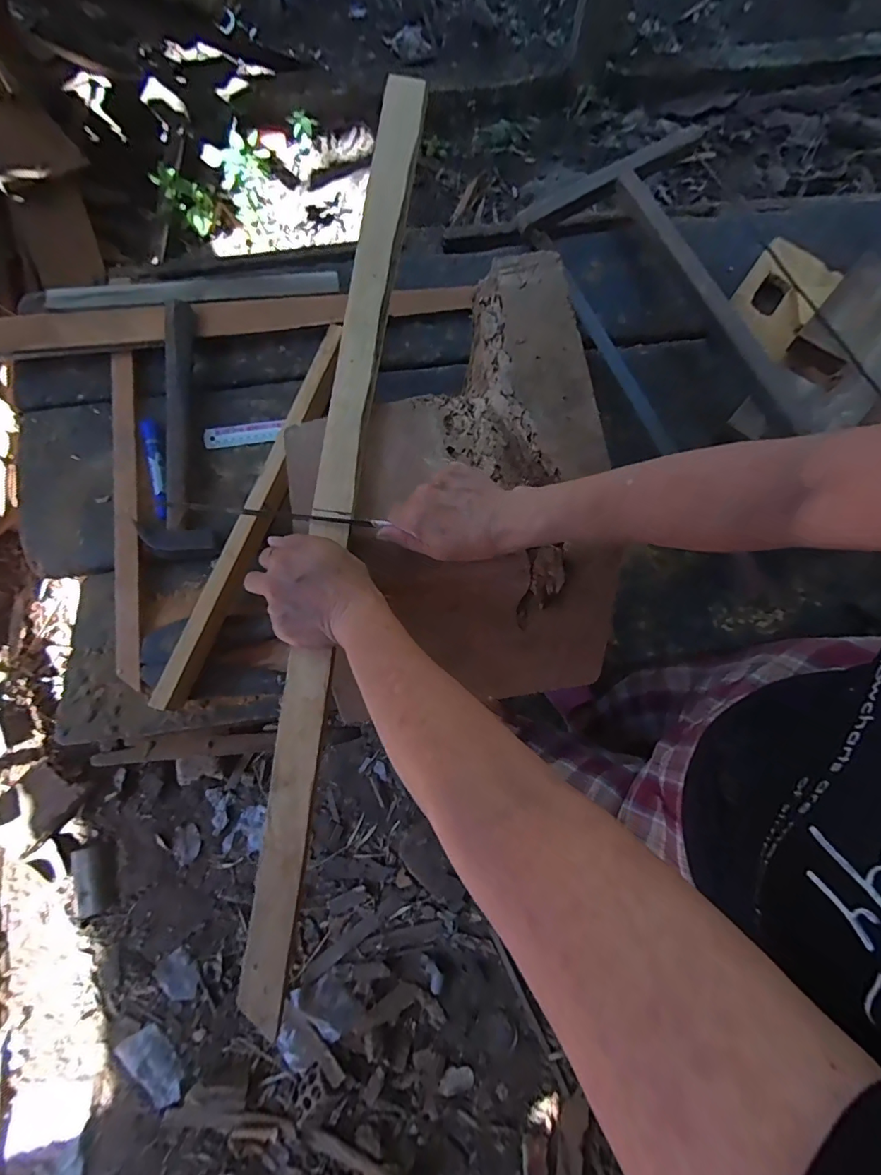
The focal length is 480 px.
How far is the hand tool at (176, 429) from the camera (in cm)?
60.8
